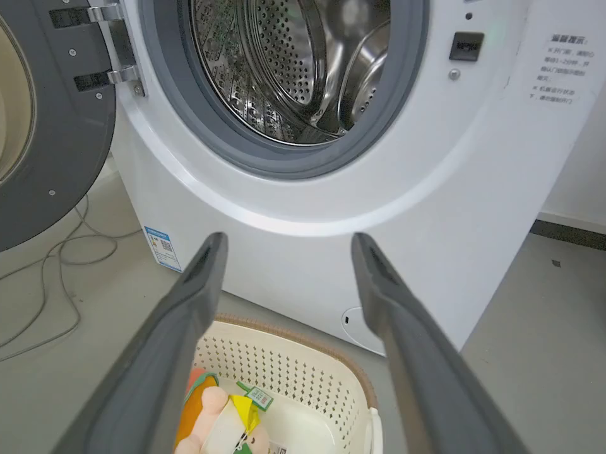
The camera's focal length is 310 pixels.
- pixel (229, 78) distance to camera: 621 mm
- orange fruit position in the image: Not found
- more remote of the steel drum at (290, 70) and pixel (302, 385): The steel drum at (290, 70)
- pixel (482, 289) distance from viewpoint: 364 mm
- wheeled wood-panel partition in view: No
